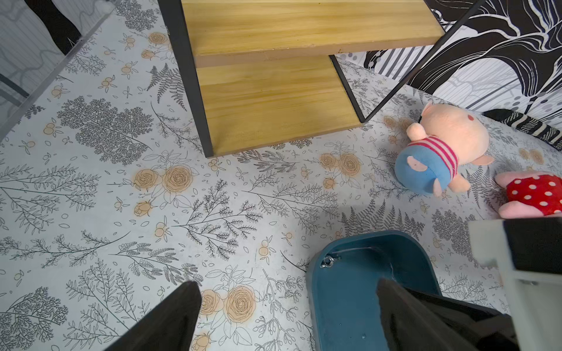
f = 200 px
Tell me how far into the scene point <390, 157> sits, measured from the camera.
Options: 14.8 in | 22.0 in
14.8 in
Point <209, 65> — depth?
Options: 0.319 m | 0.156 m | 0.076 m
0.156 m
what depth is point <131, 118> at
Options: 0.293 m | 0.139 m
0.293 m
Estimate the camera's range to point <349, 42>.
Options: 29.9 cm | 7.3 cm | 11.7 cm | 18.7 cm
18.7 cm
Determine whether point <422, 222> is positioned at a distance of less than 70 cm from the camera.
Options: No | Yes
Yes
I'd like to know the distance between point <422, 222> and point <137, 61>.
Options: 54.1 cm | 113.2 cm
54.1 cm
